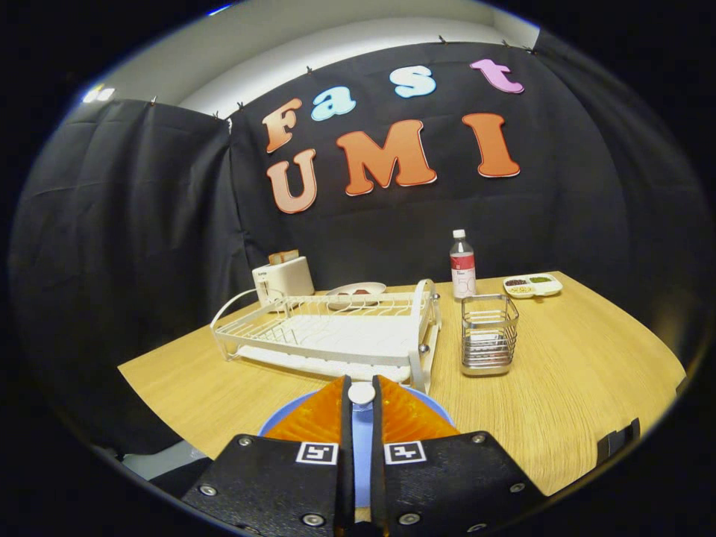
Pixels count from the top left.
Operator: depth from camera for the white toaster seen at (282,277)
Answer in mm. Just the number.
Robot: 695
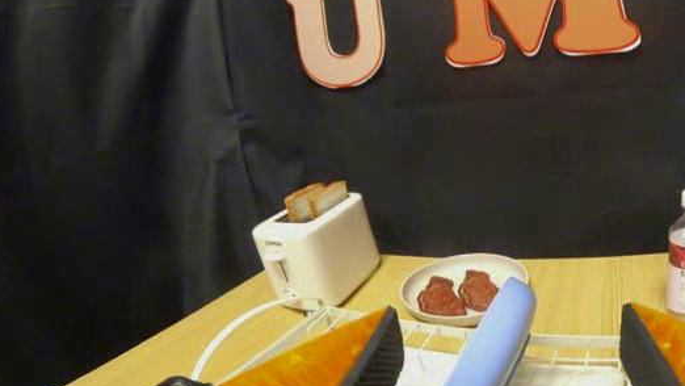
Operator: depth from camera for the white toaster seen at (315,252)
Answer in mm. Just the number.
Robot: 623
